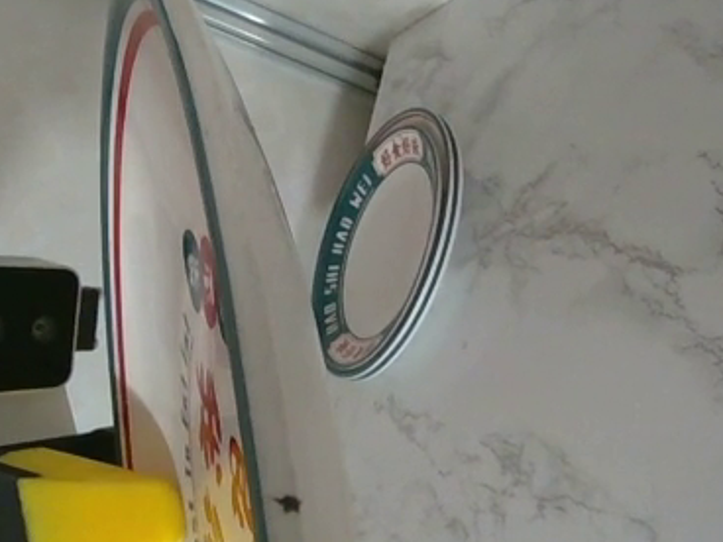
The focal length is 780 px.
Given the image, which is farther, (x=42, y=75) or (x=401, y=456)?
(x=42, y=75)

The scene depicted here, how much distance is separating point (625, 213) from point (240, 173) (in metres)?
0.337

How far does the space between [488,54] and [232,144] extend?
1.662 feet

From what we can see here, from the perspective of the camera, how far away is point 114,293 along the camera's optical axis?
7.75 inches

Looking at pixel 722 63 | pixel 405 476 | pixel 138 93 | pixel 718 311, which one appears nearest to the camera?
pixel 138 93

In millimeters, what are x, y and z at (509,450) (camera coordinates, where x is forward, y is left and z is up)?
(403, -78, -95)

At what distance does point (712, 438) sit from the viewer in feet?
0.973

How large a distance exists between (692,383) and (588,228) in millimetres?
111

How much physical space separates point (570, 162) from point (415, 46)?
28.8 cm

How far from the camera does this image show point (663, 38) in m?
0.393

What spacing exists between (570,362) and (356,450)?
0.225m

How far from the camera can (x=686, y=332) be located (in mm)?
324

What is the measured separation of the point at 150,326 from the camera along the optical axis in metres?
0.181

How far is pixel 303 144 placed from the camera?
0.775 metres

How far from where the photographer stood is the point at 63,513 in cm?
17.5

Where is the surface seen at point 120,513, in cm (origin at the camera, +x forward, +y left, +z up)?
(17.8, 5.7, -5.8)

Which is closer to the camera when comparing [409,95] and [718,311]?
[718,311]

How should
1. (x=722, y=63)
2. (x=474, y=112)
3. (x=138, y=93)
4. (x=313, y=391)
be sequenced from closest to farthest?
(x=313, y=391) < (x=138, y=93) < (x=722, y=63) < (x=474, y=112)

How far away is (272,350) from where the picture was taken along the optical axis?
6.4cm

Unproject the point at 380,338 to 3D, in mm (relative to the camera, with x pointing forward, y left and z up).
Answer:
(504, -12, -45)

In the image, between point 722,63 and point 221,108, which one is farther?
point 722,63

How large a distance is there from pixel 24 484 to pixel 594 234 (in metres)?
0.302

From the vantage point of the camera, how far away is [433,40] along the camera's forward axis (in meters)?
0.646
